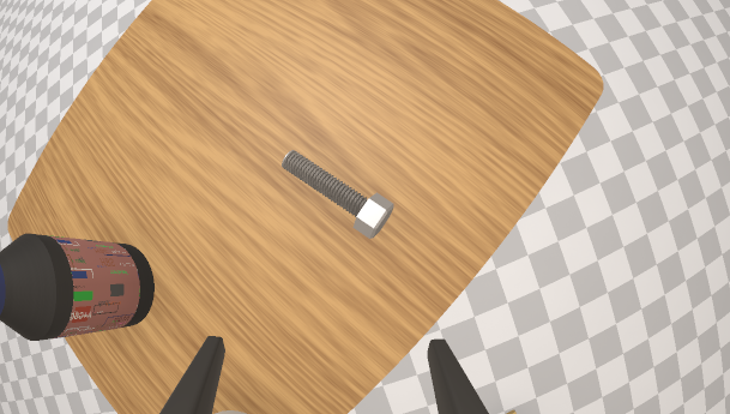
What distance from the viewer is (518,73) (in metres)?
0.206

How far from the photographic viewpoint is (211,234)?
216 millimetres

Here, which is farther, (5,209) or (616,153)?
(5,209)

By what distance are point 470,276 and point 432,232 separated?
0.031 metres

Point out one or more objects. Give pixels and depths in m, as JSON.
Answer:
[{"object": "bolt", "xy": [342, 195], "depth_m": 0.196}, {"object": "bottle", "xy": [59, 286], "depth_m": 0.139}]

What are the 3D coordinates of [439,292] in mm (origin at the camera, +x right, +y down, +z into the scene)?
(39, 44, 196)

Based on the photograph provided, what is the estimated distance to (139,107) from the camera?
23.8 centimetres

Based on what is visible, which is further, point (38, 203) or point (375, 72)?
point (38, 203)

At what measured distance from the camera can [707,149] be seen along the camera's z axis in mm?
184

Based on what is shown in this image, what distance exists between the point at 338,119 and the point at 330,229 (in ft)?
0.207

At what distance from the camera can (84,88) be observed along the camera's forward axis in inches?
9.88

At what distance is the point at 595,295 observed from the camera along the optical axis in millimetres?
184

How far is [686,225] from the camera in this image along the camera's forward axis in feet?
0.592

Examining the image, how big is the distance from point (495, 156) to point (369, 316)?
10.9 cm

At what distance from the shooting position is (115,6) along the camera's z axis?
0.858 feet

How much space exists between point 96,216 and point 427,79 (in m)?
0.244

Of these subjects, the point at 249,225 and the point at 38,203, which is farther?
the point at 38,203

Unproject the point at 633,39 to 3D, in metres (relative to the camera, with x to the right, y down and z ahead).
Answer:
(0.183, -0.111, 0.200)
